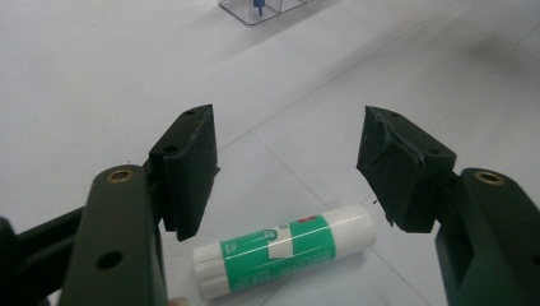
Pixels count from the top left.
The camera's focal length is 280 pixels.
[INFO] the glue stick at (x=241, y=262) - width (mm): 23
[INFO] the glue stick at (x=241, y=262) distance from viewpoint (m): 0.134
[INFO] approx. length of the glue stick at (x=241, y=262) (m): 0.095
